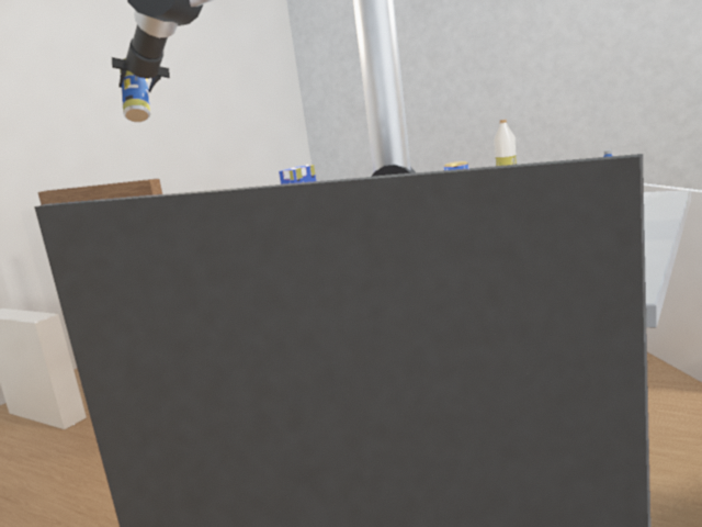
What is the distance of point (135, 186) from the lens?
7.189 ft

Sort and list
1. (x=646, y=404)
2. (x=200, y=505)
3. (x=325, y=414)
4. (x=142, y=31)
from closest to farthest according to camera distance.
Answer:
(x=646, y=404)
(x=325, y=414)
(x=200, y=505)
(x=142, y=31)

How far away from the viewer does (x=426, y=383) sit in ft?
1.943

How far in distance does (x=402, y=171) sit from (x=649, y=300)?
55.0cm

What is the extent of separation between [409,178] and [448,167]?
735mm

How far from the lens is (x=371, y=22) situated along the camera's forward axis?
1.064 metres

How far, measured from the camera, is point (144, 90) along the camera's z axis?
117.9cm

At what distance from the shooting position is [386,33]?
1.069 metres

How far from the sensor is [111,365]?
2.945 feet

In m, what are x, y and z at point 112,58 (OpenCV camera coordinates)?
(-0.464, -0.398, 1.118)

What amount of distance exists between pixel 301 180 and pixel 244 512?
72.2 centimetres

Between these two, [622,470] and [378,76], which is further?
[378,76]

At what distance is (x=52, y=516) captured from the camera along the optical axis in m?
1.843

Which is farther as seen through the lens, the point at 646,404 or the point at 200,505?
the point at 200,505

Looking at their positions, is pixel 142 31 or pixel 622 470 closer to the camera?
pixel 622 470

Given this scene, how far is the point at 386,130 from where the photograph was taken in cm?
110.7

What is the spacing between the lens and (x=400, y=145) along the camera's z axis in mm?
1120

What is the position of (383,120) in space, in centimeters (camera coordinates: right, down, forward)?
(6.2, -27.5, 110.4)

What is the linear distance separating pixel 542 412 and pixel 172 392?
530mm

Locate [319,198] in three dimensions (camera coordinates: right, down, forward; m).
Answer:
(-0.033, -0.068, 0.601)

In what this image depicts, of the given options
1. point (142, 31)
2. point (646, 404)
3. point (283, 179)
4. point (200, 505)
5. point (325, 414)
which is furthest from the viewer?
point (283, 179)

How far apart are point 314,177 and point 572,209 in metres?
0.924

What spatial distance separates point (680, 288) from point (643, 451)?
189.0 cm
